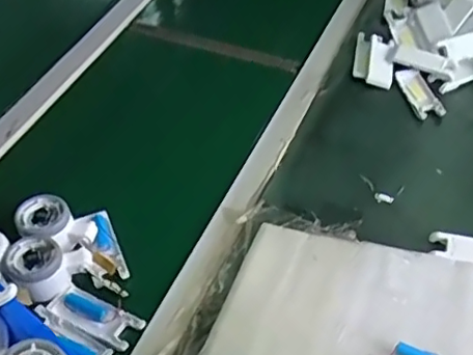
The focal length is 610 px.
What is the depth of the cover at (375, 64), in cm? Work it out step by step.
Edge pixels: (374, 34), (374, 86)
True size ≈ 8.1 cm
Size in the image = 86 - 34 = 52 px
Depth = focal length × true size / size in the image = 610 × 8.1 / 52 = 95.0 cm
